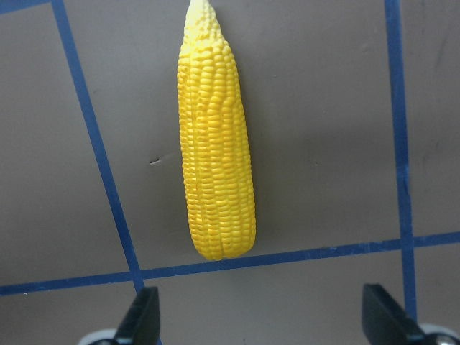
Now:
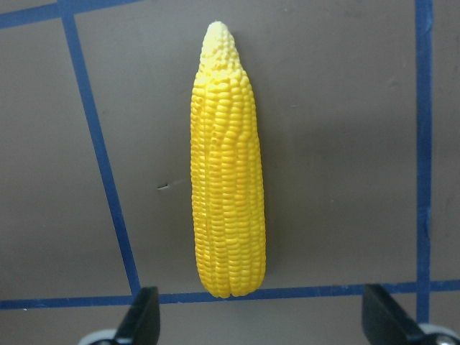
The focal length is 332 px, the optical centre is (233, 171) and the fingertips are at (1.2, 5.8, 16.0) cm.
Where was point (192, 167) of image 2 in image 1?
[181, 136]
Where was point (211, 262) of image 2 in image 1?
[203, 225]
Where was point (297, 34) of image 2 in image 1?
[275, 7]
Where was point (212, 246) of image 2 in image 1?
[203, 210]
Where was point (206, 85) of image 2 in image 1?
[190, 54]
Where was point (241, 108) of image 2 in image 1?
[225, 75]
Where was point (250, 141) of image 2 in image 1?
[234, 106]
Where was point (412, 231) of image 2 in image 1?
[393, 190]
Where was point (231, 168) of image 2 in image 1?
[217, 132]
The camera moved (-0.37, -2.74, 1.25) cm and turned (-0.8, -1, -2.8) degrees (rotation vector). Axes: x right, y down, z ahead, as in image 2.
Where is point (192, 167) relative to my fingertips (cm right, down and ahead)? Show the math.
In image 1: (181, 136)
Lens distortion: small
Without the rotation = (181, 136) rotated by (0.8, 1, 2.8) degrees = (189, 129)
Disparity in y = 129 - 167 = -38 px
Pixels from centre = 129 - 171 = -42 px
Depth = (focal length × move down - pixels from centre × move ahead) / disparity = (332 × (-2.74) - (-42) × 1.25) / (-38) = (-909.68 - (-52.5)) / (-38) = -857.18 / (-38) = 22.6 cm
Right of the camera = (x - centre x) × depth / focal length = (192 - 233) × 22.6 / 332 = -2.8 cm
Down from the camera = (y - centre y) × depth / focal length = (167 - 171) × 22.6 / 332 = -0.3 cm
From the fingertips = (right, down, depth) - fingertips = (-2.8, -0.3, 22.6) - (1.2, 5.8, 16.0) = (-4.0, -6.1, 6.6) cm
Would the fingertips close on that exact spot? no
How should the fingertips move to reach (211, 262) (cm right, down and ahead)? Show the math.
In image 1: (203, 225)
Lens distortion: small
Without the rotation = (203, 225) rotated by (0.8, 1, 2.8) degrees = (206, 219)
Disparity in y = 219 - 262 = -43 px
Pixels from centre = 219 - 171 = 48 px
Depth = (focal length × move down - pixels from centre × move ahead) / disparity = (332 × (-2.74) - 48 × 1.25) / (-43) = (-909.68 - 60) / (-43) = -969.68 / (-43) = 22.6 cm
Right of the camera = (x - centre x) × depth / focal length = (211 - 233) × 22.6 / 332 = -1.5 cm
Down from the camera = (y - centre y) × depth / focal length = (262 - 171) × 22.6 / 332 = 6.2 cm
From the fingertips = (right, down, depth) - fingertips = (-1.5, 6.2, 22.6) - (1.2, 5.8, 16.0) = (-2.7, 0.4, 6.6) cm
Would the fingertips close on that exact spot? no
